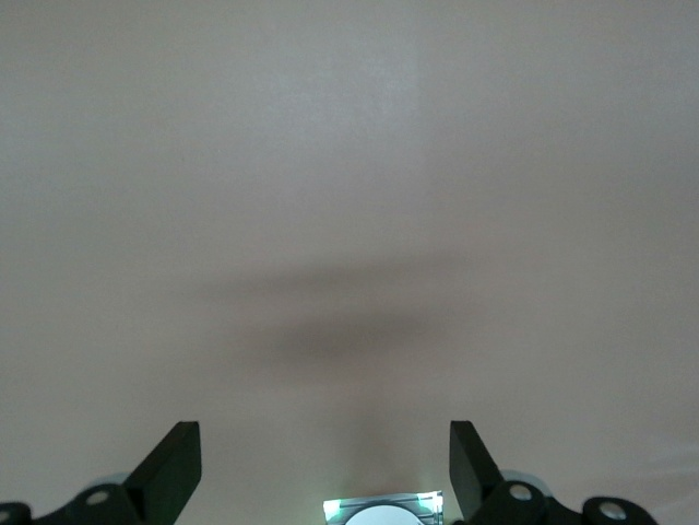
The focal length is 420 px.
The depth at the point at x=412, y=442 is 66.6 centimetres.
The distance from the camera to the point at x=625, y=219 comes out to 59.5 centimetres.
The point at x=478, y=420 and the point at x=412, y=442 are 11.0 centimetres apart.
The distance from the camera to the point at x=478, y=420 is 66.1 centimetres.
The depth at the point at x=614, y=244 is 60.2 centimetres.
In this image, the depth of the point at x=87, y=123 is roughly 53.9 centimetres.
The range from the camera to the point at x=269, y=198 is 57.0 centimetres.
